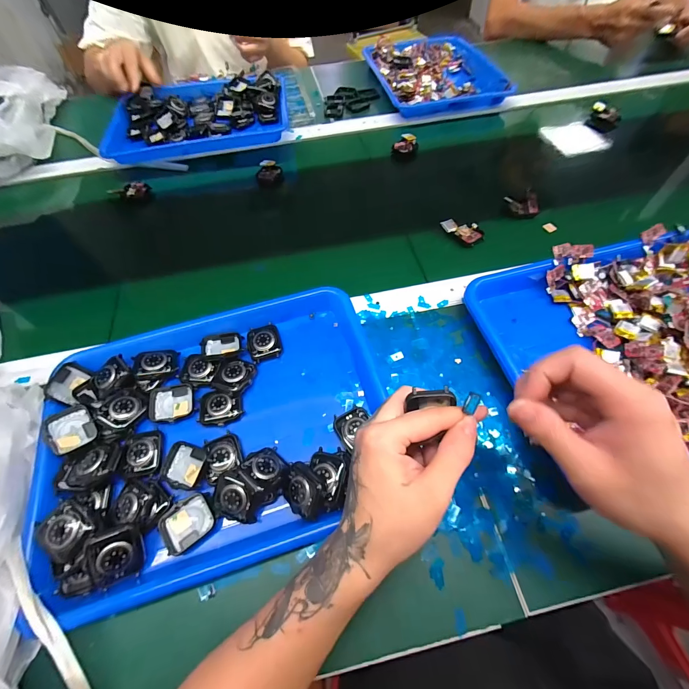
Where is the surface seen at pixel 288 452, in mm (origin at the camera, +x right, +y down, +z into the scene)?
(-55, 106, 316)

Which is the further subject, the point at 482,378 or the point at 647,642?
the point at 647,642

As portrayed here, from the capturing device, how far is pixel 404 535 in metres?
0.200

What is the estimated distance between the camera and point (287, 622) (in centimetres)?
19.9

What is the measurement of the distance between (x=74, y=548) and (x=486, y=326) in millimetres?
430

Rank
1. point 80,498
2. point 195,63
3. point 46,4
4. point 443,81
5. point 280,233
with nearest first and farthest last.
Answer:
point 80,498 → point 443,81 → point 195,63 → point 280,233 → point 46,4

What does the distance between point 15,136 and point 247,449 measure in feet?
2.201

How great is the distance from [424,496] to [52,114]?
0.986 meters

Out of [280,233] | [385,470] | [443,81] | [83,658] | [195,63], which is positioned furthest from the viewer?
[280,233]

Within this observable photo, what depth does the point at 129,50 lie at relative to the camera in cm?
57.2

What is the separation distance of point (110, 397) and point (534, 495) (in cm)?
42.5

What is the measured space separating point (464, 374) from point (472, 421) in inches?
5.70

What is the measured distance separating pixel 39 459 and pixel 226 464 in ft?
0.561

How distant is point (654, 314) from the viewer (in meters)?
0.352

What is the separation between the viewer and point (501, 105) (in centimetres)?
63.4

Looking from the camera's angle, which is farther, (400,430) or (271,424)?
(271,424)

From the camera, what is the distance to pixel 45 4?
1.679 metres

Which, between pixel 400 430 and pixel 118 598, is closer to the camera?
pixel 400 430

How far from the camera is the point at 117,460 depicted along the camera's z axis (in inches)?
11.90

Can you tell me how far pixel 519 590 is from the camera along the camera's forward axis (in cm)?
26.4

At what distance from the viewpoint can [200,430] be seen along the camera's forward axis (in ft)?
1.072

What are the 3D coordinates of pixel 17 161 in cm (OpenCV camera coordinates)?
(-56.1, -31.5, 55.4)

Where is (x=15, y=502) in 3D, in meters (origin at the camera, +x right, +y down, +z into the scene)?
(-0.280, 0.135, 0.274)
